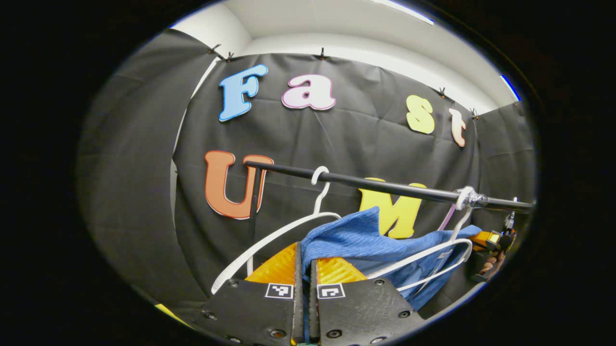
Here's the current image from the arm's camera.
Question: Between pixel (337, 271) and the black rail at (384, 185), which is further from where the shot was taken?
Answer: The black rail at (384, 185)

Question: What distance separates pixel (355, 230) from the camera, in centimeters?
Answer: 13.2 centimeters

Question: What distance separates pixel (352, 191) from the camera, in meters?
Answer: 0.549 meters

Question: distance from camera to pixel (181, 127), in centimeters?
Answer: 50.4 centimeters

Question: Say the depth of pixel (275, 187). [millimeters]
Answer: 543 millimeters

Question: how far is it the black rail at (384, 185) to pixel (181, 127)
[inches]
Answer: 31.8 inches

